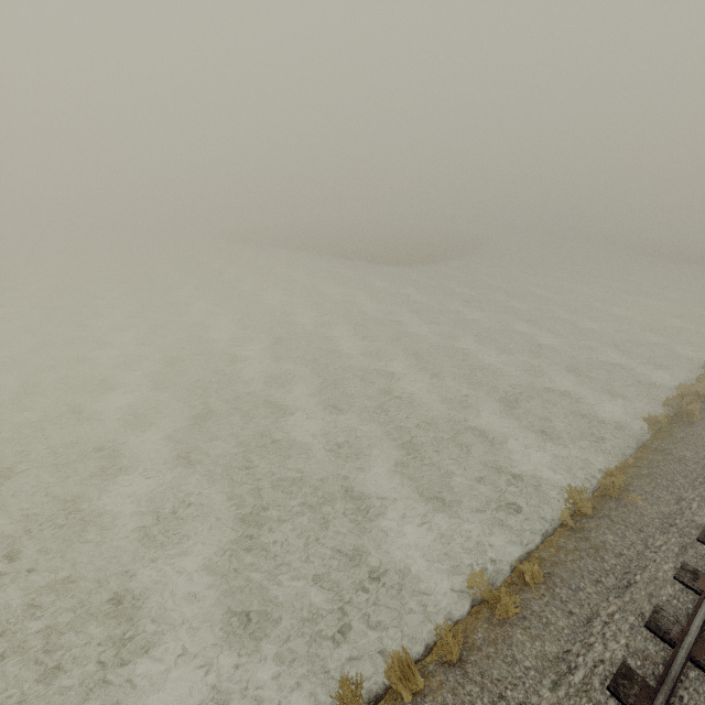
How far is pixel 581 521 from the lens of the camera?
26.8ft

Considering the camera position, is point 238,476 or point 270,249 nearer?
point 238,476

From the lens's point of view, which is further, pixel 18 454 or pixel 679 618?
pixel 18 454

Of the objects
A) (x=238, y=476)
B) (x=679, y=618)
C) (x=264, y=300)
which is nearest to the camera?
(x=679, y=618)

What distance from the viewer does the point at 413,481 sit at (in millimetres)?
9820

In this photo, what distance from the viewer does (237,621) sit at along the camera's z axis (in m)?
6.57

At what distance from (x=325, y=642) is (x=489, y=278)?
34.5 m

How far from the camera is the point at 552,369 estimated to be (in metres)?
16.5

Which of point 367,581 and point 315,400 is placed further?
point 315,400

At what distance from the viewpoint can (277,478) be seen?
32.3 feet

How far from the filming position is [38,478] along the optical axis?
32.3 feet

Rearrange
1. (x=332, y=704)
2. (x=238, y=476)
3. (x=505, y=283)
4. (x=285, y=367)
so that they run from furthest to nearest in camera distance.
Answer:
1. (x=505, y=283)
2. (x=285, y=367)
3. (x=238, y=476)
4. (x=332, y=704)

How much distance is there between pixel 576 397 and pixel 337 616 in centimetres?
1242

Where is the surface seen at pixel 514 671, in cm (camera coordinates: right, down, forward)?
(244, 479, 529)

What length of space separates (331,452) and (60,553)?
6733 mm

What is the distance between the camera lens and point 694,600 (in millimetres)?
6168

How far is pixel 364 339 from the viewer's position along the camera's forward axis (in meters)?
19.4

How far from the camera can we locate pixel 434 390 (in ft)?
47.5

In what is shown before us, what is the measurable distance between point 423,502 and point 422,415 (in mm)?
4046
